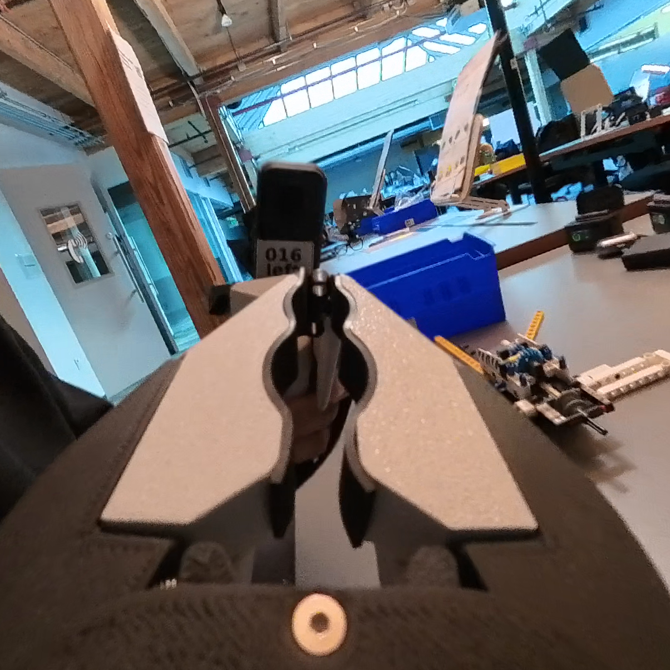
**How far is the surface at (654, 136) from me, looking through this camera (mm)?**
Approximately 2196 mm.

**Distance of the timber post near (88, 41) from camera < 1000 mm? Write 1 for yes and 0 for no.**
0

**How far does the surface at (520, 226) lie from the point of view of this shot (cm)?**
Depth: 106.6 cm.

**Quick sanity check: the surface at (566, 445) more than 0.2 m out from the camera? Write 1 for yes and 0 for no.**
1

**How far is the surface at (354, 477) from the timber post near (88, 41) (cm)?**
~225.4 cm

